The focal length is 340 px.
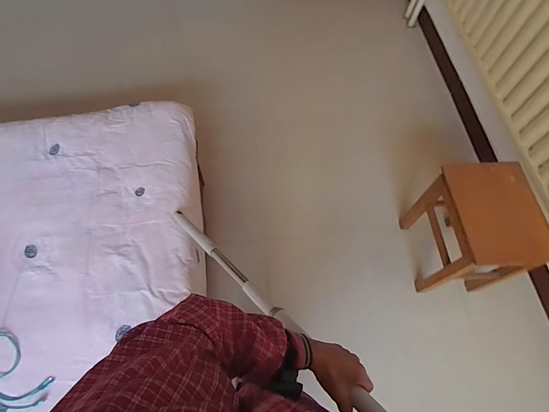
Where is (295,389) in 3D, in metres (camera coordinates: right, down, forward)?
(0.028, 0.279, 0.519)

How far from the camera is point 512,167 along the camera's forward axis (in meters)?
1.233

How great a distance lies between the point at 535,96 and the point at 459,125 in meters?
0.469

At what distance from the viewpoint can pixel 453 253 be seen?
126.3 centimetres

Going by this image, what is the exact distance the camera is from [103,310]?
83.3 cm

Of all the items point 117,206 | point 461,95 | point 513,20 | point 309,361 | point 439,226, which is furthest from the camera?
point 461,95

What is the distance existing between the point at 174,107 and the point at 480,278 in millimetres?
1295

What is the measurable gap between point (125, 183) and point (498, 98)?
1540 millimetres

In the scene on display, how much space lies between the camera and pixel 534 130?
1392 millimetres

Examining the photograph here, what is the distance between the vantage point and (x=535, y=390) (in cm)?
147.6

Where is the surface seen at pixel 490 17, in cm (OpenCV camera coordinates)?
(90.5, -80.4, 158.3)

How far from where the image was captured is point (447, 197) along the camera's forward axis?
1.221 m

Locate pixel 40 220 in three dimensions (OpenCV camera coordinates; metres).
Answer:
(-0.701, 0.044, 0.942)

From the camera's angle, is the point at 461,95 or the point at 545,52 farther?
the point at 461,95

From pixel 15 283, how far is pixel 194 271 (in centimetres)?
48.7

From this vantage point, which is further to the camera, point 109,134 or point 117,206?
point 109,134

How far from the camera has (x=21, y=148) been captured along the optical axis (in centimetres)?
102.9

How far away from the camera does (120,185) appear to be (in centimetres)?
102.0

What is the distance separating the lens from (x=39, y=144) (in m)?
1.056

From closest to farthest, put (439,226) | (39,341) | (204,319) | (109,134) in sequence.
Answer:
(204,319) → (39,341) → (109,134) → (439,226)

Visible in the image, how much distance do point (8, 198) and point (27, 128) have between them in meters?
0.278

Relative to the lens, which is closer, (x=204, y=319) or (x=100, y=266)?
(x=204, y=319)

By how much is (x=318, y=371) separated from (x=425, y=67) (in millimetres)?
1989
